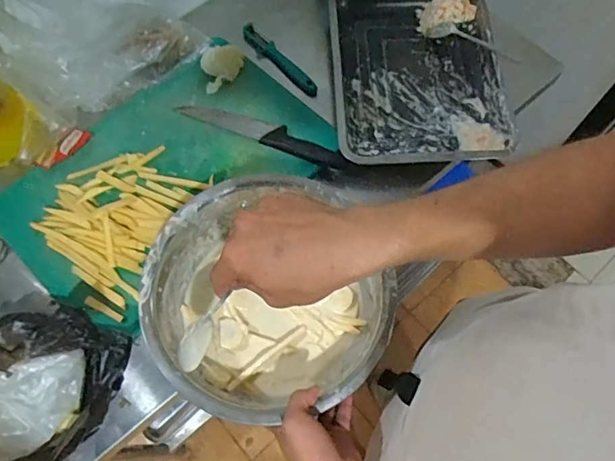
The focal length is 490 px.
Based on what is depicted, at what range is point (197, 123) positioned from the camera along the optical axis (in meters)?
0.73

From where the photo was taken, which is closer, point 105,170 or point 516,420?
point 516,420

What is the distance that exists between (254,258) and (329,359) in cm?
28.8

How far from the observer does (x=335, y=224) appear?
35.0cm

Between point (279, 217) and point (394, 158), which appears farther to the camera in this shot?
point (394, 158)

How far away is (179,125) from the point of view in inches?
28.71

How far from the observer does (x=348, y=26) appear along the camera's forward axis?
79.8 centimetres

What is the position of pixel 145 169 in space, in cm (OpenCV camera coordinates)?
(-22.9, -8.6, 69.5)

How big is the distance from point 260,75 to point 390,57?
21.0cm

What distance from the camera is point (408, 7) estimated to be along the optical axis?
0.82 metres

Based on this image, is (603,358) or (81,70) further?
(81,70)

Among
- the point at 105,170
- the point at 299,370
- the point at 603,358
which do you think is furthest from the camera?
the point at 105,170

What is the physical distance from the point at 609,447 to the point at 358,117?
599 millimetres

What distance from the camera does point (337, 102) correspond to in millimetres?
749

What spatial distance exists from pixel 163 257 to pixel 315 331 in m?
0.21

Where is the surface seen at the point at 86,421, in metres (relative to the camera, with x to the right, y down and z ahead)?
(-0.231, 0.199, 0.514)

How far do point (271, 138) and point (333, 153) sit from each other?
3.69 inches

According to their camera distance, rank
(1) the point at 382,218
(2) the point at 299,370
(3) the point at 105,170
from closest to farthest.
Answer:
1. (1) the point at 382,218
2. (2) the point at 299,370
3. (3) the point at 105,170

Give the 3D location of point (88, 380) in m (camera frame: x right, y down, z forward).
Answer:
(-0.237, 0.163, 0.535)

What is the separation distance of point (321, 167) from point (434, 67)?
256mm

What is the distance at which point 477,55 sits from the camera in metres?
0.76

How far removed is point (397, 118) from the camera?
0.75 metres

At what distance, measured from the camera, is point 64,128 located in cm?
68.8
